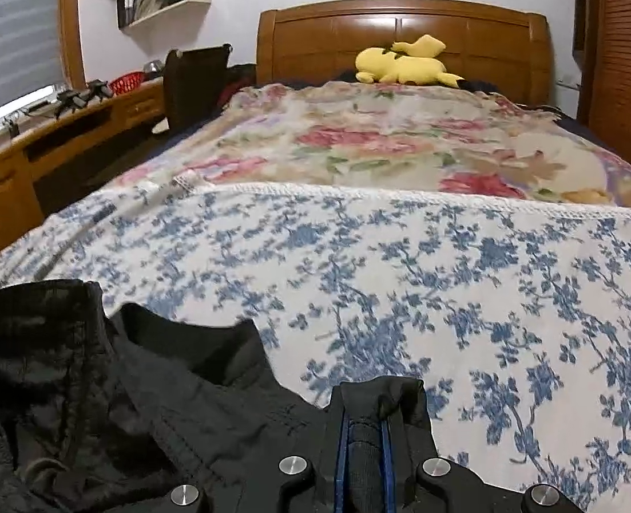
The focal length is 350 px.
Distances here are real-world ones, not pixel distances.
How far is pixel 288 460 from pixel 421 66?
61.44 inches

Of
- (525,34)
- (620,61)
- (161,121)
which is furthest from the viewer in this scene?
(161,121)

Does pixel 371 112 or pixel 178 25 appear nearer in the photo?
pixel 371 112

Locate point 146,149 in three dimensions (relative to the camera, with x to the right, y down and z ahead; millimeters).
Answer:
(-753, -489, 1427)

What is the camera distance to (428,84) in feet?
4.404

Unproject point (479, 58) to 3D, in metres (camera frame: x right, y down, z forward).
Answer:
(0.678, -0.910, 1.314)

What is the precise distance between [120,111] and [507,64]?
1.701 metres

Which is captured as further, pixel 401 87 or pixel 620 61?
pixel 401 87

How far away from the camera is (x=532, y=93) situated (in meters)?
1.303

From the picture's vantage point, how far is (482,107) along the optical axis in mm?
1206

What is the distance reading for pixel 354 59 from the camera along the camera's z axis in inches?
58.33

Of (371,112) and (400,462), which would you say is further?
(371,112)

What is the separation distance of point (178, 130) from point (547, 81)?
156.4 centimetres

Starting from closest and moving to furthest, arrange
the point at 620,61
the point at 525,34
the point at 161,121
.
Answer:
the point at 620,61, the point at 525,34, the point at 161,121

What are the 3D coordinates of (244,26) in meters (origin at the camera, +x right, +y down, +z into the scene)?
(-0.413, -1.231, 1.615)

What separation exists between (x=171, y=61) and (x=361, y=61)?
2.564ft

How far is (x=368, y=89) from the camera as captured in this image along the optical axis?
4.475ft

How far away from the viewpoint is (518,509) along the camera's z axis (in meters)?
0.054

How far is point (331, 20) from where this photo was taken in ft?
4.782

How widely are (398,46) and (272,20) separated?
0.650 meters

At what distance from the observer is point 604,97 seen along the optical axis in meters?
0.872

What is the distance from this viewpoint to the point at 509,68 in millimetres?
1289

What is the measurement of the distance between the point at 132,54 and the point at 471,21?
1829 millimetres
